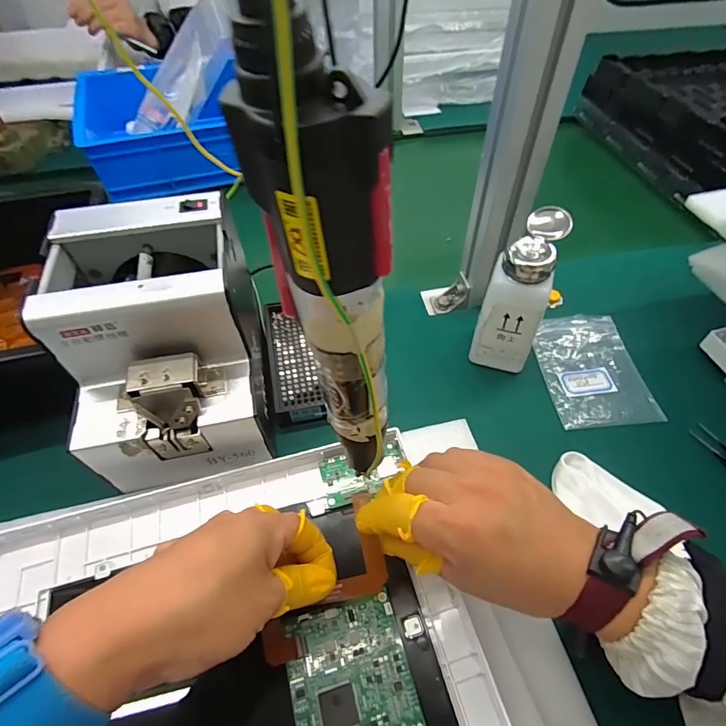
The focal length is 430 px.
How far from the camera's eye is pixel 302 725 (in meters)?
0.229

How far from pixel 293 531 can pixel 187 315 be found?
0.175 meters

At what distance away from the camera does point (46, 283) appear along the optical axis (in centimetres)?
30.4

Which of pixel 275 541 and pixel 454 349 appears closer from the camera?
pixel 275 541

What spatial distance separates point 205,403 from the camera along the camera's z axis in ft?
1.025

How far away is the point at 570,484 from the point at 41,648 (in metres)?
0.332

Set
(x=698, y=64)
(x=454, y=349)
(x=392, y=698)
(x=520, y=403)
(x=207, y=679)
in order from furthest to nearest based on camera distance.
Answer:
(x=698, y=64), (x=454, y=349), (x=520, y=403), (x=207, y=679), (x=392, y=698)

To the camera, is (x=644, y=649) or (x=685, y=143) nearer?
(x=644, y=649)

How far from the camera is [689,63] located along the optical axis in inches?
29.99

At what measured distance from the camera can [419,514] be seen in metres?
0.216

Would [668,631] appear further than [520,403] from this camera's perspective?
No

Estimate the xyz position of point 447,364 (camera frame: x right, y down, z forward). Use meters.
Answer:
(0.086, 0.003, 0.434)

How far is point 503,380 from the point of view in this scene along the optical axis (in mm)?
416

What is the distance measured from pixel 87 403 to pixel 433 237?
66.9cm

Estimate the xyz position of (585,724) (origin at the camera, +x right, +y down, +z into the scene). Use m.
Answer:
(0.134, 0.218, 0.237)

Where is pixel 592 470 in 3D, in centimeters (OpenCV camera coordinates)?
(18.9, 8.9, 34.0)

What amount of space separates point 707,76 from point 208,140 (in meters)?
0.813

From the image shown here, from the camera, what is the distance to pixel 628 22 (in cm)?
77.2

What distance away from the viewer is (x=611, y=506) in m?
0.314

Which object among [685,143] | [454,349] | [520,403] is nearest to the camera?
[520,403]

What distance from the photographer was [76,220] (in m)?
0.351

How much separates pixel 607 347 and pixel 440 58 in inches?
22.26

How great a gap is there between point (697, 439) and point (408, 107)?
0.735m
